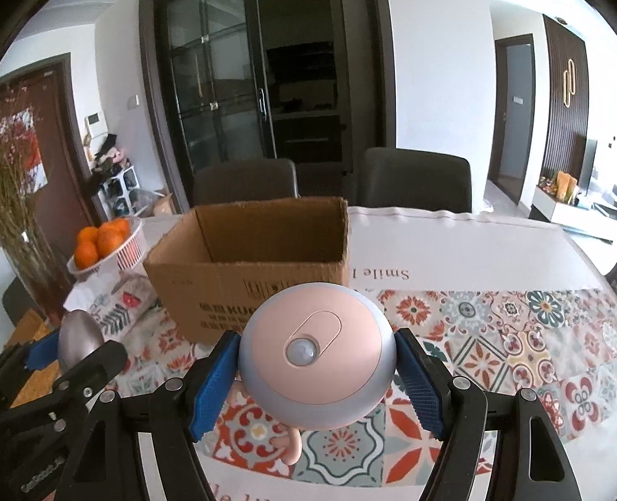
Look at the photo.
(1) State how much farther from the camera the spot at (319, 82) is than the spot at (255, 347). Roughly is fine. Say it as you would aloud.
Solution: Two thousand twenty-seven millimetres
(2) For this image, determine the depth of the spot at (345, 107). Roughly is fine. Say it as you would aloud.
Solution: One thousand three hundred ninety-one millimetres
(3) the depth at the patterned tile-print table runner at (517, 344)? Roughly is fine. Say it as you would aloud.
Solution: Two hundred fifty-seven millimetres
(4) Can you tell how far the spot at (334, 418) is from the camera? Roughly is fine. Say it as you would aloud.
Solution: Eighty-one millimetres
(5) Please estimate how far the spot at (319, 82) lies from the patterned tile-print table runner at (517, 344). Roughly is fine. Say it as you would aloud.
Solution: Two thousand six hundred fourteen millimetres
